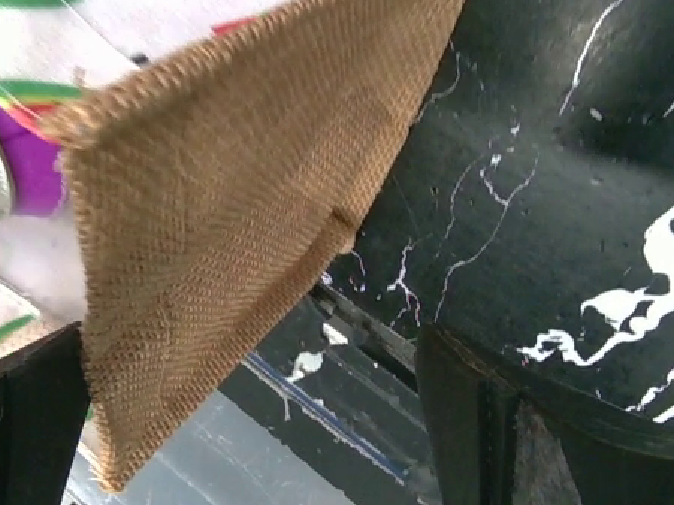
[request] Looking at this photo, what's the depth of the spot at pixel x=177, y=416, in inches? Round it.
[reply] 7in.
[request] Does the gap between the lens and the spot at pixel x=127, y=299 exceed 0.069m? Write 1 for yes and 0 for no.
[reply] 1
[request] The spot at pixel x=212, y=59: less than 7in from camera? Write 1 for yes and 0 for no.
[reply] 1
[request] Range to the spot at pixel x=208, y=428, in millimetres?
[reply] 431mm.
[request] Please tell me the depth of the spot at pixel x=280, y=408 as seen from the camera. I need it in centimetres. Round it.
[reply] 37cm.
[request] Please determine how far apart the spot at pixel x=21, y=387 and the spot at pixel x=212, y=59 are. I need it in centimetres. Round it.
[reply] 7cm.
